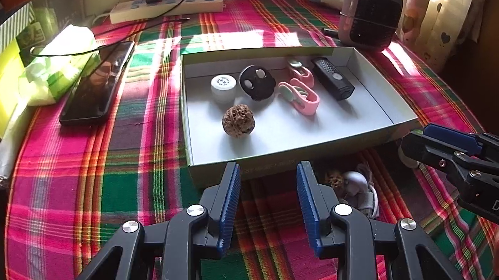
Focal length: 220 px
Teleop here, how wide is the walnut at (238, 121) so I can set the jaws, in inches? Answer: approximately 1.1 in
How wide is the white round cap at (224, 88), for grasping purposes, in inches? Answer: approximately 1.1 in
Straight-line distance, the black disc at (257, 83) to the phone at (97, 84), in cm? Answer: approximately 21.5 cm
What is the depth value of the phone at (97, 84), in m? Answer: approximately 0.225 m
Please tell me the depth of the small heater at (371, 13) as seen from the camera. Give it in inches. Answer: approximately 12.9 in
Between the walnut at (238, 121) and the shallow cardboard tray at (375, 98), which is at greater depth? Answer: the shallow cardboard tray
